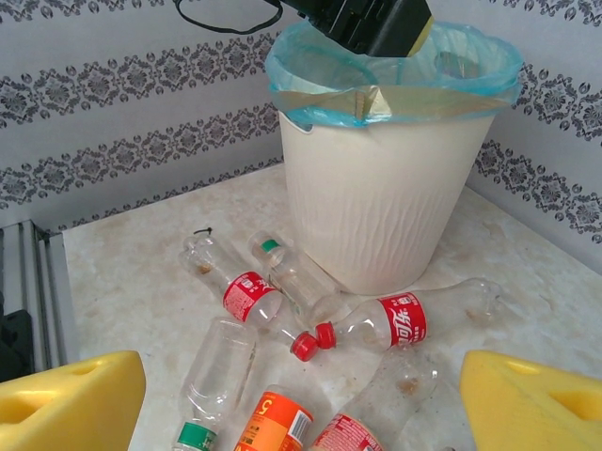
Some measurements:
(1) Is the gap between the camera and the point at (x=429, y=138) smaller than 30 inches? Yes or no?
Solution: Yes.
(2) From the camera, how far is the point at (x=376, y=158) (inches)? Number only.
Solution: 14.0
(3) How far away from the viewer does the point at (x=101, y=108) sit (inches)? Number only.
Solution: 23.9
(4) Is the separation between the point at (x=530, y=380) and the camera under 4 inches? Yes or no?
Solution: Yes.
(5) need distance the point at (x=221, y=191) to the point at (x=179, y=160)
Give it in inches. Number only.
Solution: 4.5
